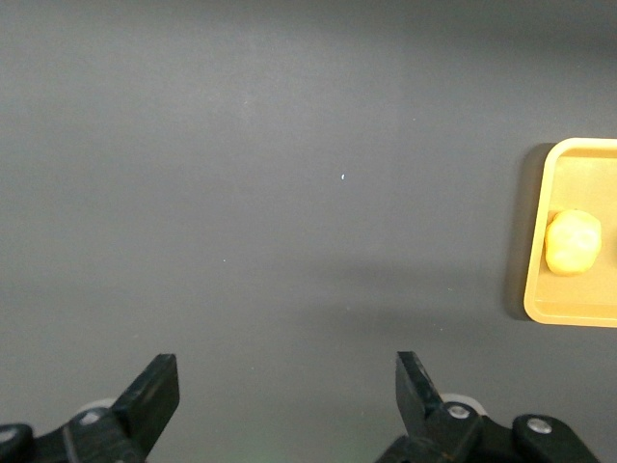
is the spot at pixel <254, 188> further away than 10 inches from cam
yes

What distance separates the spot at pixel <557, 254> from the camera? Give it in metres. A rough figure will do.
0.50 metres

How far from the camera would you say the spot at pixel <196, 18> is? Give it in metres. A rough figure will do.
0.51 metres

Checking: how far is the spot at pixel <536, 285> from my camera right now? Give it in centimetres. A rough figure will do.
55 centimetres

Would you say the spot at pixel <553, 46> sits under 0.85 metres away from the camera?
yes

